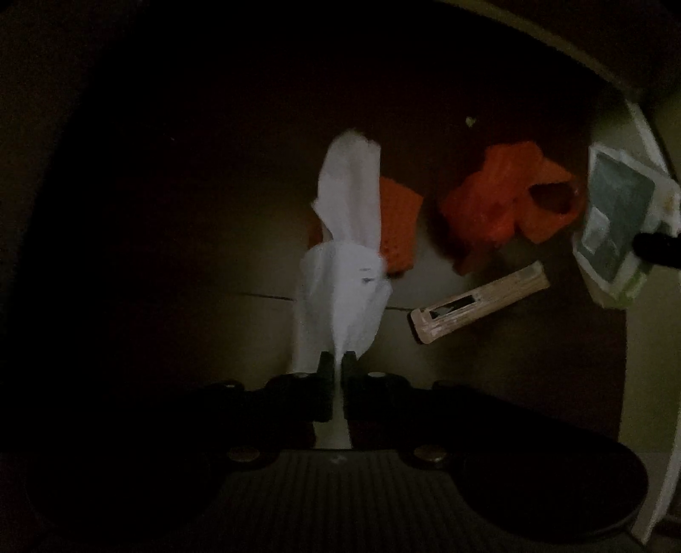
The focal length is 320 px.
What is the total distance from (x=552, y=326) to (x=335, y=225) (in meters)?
0.270

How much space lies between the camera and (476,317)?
26.6cm

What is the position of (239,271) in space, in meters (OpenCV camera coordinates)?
(-0.080, -0.010, 0.247)

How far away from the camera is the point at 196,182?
246 millimetres

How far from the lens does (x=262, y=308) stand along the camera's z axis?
24.7 cm

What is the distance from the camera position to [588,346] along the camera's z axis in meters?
0.278

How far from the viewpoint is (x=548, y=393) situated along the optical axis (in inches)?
10.55

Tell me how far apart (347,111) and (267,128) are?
0.252 feet

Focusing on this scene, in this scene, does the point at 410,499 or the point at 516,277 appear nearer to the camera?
the point at 410,499

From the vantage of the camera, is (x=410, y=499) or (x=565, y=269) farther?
(x=565, y=269)

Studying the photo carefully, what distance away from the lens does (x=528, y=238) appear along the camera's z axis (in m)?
0.285

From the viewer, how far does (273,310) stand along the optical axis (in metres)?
0.248

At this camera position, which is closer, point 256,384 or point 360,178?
point 360,178

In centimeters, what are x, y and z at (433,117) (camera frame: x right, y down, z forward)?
(9.5, -16.8, 27.4)

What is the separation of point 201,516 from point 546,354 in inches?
13.34

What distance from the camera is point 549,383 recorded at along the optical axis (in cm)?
26.9

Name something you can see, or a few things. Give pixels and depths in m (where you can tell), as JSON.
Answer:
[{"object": "floor", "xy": [490, 362], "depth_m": 0.267}, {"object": "orange bag", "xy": [502, 204]}, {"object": "tan strip", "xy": [479, 302], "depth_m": 0.266}, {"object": "crumpled white paper", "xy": [341, 294]}]

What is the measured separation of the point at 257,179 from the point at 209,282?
3.78 inches
